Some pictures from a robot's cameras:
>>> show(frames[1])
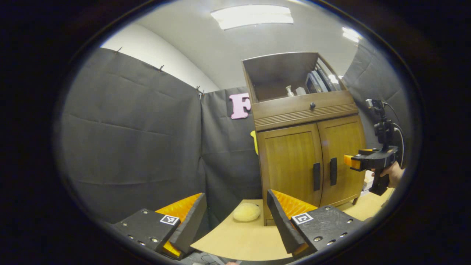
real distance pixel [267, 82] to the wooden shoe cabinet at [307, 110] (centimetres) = 68.1
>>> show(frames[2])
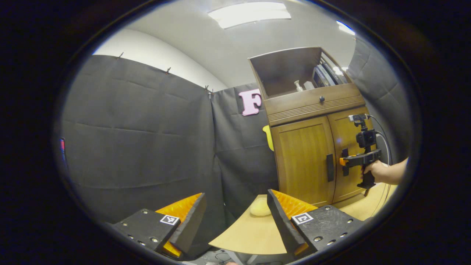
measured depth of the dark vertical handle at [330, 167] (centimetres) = 40.9
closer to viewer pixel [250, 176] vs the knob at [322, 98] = knob at [322, 98]
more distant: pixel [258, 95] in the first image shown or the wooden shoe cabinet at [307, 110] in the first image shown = pixel [258, 95] in the first image shown
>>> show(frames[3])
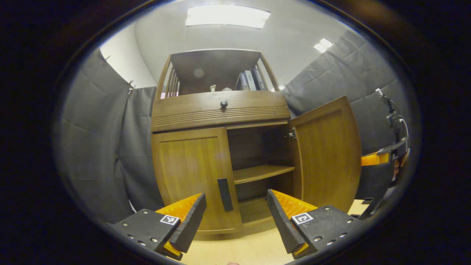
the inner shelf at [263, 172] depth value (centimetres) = 49.2
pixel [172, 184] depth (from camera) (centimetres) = 34.2
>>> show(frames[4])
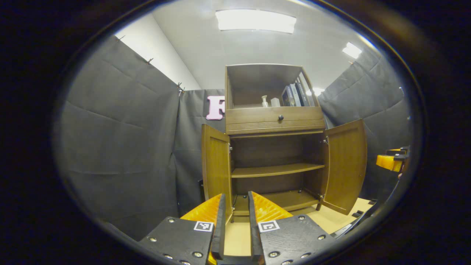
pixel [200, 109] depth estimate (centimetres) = 143.8
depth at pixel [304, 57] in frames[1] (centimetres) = 59.5
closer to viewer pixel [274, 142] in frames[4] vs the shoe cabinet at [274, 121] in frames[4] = shoe cabinet at [274, 121] in frames[4]
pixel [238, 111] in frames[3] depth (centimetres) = 44.3
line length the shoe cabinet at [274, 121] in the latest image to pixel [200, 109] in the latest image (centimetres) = 107.3
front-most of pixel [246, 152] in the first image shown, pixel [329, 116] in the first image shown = pixel [329, 116] in the first image shown
